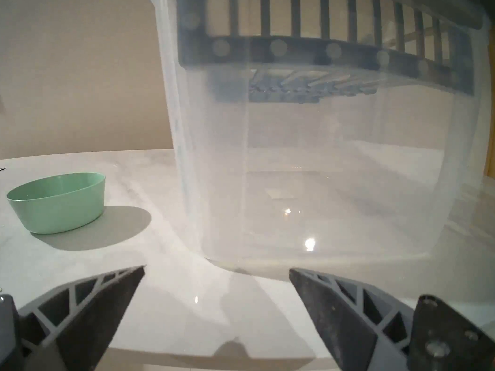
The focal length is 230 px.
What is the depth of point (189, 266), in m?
0.19
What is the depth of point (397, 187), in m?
0.16
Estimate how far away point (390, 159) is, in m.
0.15
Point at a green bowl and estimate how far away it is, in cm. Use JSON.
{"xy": [58, 202], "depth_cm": 21.8}
